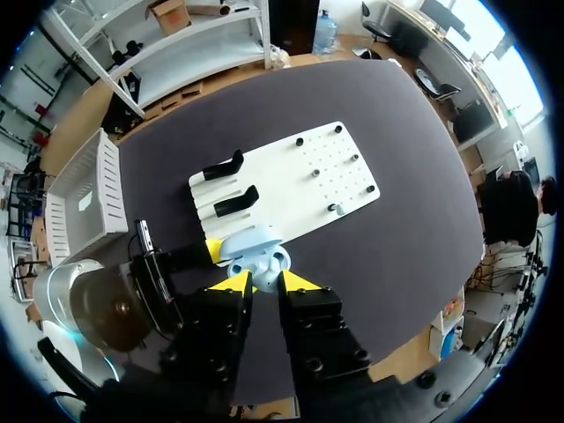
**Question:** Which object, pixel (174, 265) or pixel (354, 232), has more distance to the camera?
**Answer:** pixel (354, 232)

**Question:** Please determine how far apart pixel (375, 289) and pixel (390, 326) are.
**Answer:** 0.104 m

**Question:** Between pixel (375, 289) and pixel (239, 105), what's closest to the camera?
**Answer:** pixel (375, 289)

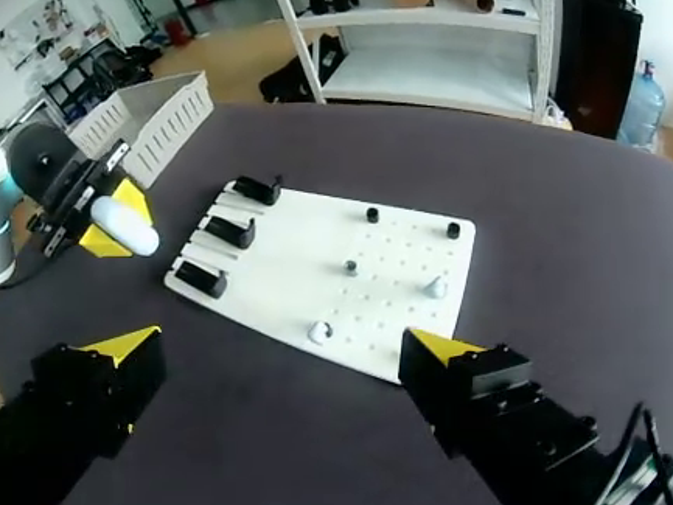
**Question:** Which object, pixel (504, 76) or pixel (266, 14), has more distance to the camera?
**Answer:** pixel (266, 14)

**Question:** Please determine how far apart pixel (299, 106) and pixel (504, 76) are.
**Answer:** 1.422 m

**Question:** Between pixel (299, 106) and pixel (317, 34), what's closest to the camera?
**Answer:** pixel (299, 106)

